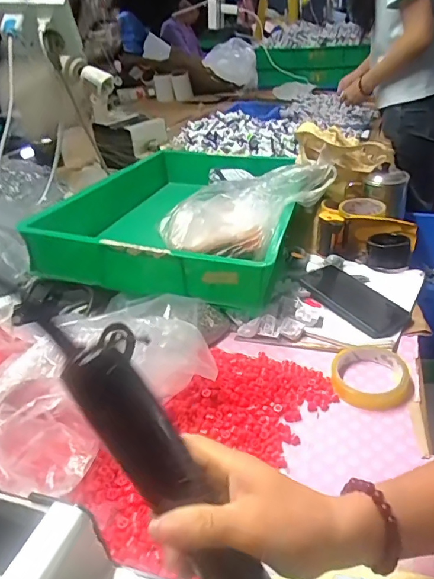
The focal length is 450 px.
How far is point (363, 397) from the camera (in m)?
0.52
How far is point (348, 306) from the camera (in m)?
0.64
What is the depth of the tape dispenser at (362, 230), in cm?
77.6
